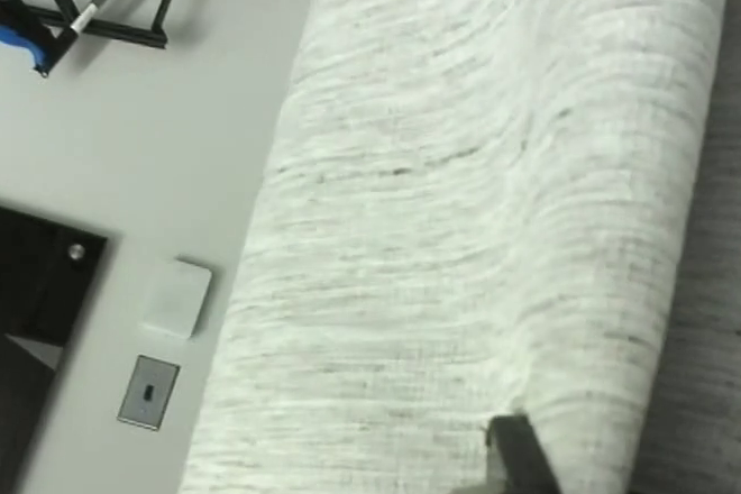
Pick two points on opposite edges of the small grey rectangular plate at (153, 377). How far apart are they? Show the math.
Actual size ≈ 11.0 cm
Opposite edges: (137, 425), (158, 361)
Apparent size = √((158 − 137)² + (425 − 361)²) = 67 px
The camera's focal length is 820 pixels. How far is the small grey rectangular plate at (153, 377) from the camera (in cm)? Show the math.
Distance = focal length × actual size / apparent size = 820 × 11.0 / 67 = 134.6 cm
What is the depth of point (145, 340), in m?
1.374
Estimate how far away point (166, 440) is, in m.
1.340
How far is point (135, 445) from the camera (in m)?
1.333
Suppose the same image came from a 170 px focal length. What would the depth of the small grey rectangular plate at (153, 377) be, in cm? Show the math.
Distance = focal length × actual size / apparent size = 170 × 11.0 / 67 = 27.9 cm
